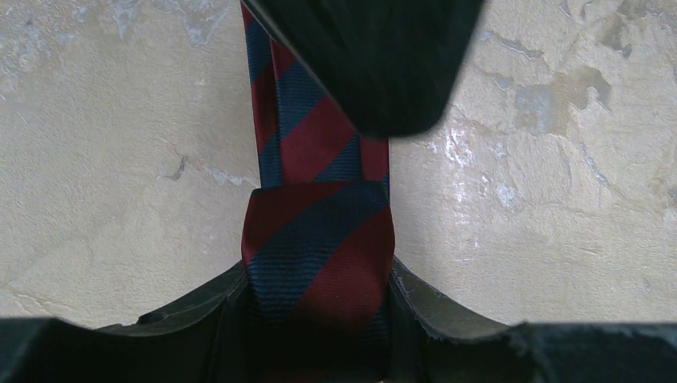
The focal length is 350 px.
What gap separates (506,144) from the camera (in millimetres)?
160

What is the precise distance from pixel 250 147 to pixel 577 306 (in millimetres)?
165

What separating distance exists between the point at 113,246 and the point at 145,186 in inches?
1.19

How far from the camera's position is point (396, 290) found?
92mm

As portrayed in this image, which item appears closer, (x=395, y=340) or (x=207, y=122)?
(x=395, y=340)

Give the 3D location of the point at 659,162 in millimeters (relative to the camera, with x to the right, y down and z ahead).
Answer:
(148, -14, 160)

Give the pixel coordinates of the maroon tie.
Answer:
(319, 247)

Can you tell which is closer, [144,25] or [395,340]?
[395,340]

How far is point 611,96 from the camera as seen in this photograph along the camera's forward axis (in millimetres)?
163

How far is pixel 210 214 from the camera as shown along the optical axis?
0.156m

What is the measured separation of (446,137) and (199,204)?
118mm

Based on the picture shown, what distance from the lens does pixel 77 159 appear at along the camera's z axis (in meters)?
0.159

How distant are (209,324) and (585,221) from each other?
0.164 m

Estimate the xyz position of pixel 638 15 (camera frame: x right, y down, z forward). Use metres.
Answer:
(0.145, -0.087, 0.167)

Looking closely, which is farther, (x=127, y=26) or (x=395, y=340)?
(x=127, y=26)

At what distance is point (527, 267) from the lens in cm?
15.4

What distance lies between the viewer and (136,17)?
0.545ft

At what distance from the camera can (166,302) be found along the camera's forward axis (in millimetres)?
152
